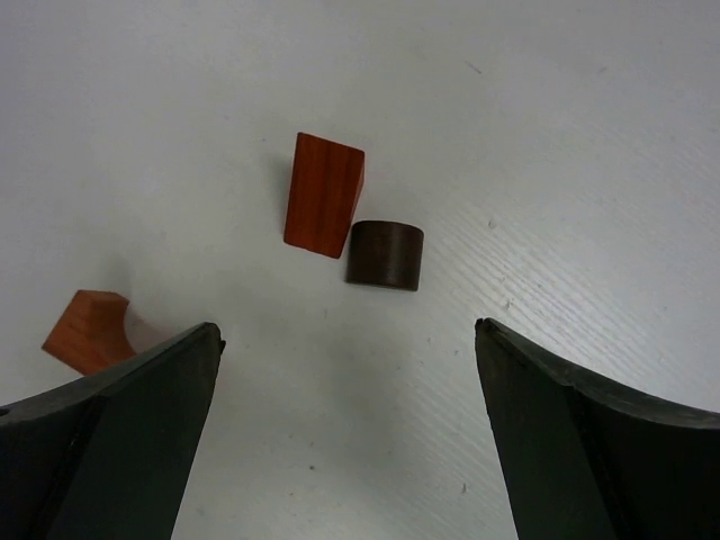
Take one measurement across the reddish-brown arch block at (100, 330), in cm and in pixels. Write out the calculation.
True span ≈ 3.7 cm
Endpoints: (75, 370), (122, 296)
Apparent span = √((122 − 75)² + (370 − 296)²) = 88 px
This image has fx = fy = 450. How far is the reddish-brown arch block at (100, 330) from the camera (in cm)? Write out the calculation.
Depth = focal length × true span ÷ apparent span = 450 × 3.7 ÷ 88 = 18.9 cm
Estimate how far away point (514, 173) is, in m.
0.22
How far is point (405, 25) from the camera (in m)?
0.23
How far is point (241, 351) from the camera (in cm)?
21.2
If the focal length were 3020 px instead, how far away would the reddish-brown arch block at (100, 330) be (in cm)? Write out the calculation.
Depth = focal length × true span ÷ apparent span = 3020 × 3.7 ÷ 88 = 127.0 cm
